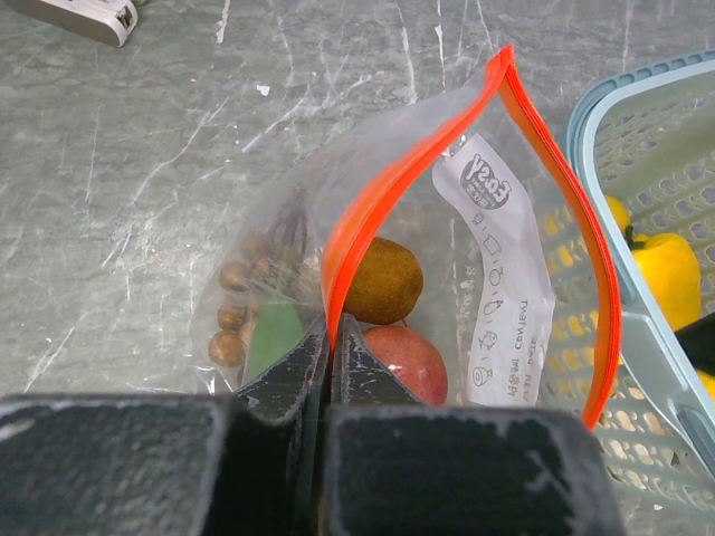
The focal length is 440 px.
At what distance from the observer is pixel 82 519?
0.096 feet

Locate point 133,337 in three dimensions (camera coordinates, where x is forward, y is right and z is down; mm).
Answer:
(326, -167, 50)

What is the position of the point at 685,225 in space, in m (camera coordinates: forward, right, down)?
(0.345, 0.262, -0.037)

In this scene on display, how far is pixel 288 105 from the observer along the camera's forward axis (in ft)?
1.339

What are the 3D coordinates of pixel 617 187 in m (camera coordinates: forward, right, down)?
(0.373, 0.224, -0.072)

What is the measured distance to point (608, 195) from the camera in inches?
15.09

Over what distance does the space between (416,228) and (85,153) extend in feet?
0.943

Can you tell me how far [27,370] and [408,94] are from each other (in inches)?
15.75

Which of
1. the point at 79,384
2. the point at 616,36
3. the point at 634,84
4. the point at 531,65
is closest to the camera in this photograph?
the point at 634,84

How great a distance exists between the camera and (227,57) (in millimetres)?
411

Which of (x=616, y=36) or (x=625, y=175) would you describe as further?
(x=616, y=36)

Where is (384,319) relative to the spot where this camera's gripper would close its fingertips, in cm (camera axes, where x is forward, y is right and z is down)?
(12.2, 1.6, 1.1)

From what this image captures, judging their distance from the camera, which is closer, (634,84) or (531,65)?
(634,84)

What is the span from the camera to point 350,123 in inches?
16.33

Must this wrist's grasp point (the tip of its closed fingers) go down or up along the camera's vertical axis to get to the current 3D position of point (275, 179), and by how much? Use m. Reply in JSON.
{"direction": "up", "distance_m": 0.099}

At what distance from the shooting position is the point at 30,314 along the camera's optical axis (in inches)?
12.51

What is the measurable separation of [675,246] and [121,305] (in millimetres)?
440

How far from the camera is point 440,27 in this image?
471mm

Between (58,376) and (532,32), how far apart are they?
0.572 m

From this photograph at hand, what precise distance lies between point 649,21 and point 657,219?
339mm

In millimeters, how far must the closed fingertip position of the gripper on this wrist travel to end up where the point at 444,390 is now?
123

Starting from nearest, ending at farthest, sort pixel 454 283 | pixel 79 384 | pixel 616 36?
pixel 79 384, pixel 454 283, pixel 616 36

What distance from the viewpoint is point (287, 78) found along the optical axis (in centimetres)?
41.6

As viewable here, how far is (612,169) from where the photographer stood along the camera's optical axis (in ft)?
1.163

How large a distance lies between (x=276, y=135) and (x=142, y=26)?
0.165 meters

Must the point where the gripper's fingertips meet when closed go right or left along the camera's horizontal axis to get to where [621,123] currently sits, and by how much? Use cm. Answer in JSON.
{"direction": "right", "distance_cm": 16.8}

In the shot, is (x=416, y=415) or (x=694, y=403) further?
(x=694, y=403)
